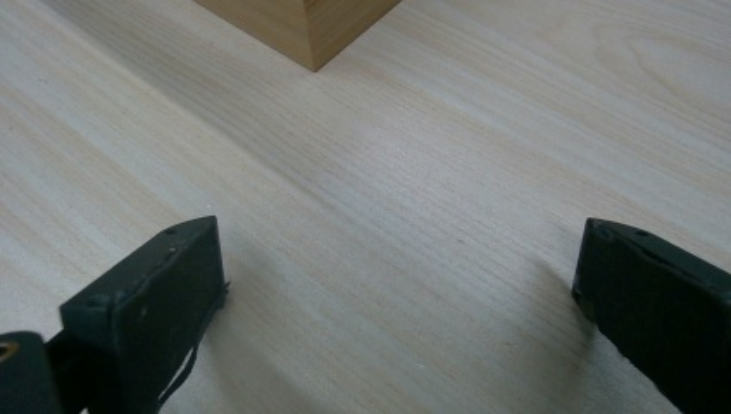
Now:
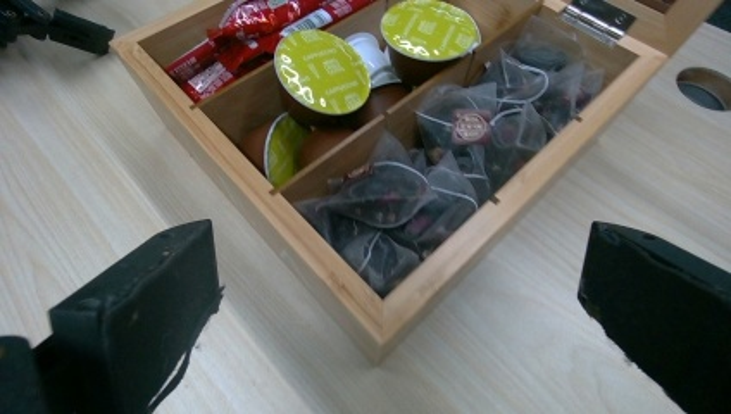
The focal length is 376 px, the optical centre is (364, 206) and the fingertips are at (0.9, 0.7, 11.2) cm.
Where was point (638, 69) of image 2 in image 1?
out of view
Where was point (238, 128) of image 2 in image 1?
out of view
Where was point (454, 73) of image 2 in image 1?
out of view
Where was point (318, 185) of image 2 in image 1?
out of view
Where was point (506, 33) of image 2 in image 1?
out of view
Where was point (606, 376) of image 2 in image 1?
[645, 50]
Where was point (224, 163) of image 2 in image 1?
out of view
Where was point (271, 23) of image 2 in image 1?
out of view
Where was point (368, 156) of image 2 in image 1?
out of view
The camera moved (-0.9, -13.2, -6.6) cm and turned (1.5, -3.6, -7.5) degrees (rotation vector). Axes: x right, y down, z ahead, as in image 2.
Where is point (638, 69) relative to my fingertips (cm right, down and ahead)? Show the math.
Match in image 1: out of view, so can't triangulate
Depth by eye ~ 20.8 cm
Right of the camera ~ 15.3 cm
Down from the camera ~ -7.7 cm
From the fingertips = (right, down, depth) - fingertips = (15.3, -7.7, 20.8) - (0.9, 0.7, 11.2) = (14.4, -8.4, 9.6) cm
Between the fingers? no
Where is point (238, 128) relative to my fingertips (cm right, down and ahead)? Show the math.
Match in image 1: out of view, so can't triangulate
Depth by eye ~ 22.2 cm
Right of the camera = (x - centre x) * depth / focal length = (238 - 364) * 22.2 / 376 = -7.4 cm
Down from the camera = (y - centre y) * depth / focal length = (128 - 206) * 22.2 / 376 = -4.6 cm
From the fingertips = (right, down, depth) - fingertips = (-7.4, -4.6, 22.2) - (0.9, 0.7, 11.2) = (-8.3, -5.3, 11.0) cm
Between the fingers? no
